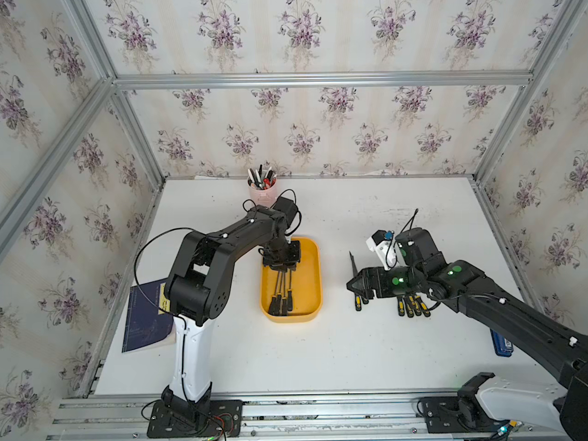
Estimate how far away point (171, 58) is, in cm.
93.5
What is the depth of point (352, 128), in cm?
113.0
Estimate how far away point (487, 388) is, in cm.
63.5
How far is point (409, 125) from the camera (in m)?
1.121
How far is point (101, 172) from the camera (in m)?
0.947
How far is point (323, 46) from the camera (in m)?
0.922
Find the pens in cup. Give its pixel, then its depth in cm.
(257, 179), 109.1 cm
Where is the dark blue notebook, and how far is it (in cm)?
(145, 327), 87.0 cm
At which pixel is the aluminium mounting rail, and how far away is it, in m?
(335, 418), 0.763 m
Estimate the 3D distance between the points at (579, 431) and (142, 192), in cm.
122.9
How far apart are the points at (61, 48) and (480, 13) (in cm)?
102.5
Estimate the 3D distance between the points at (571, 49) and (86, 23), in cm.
122.1
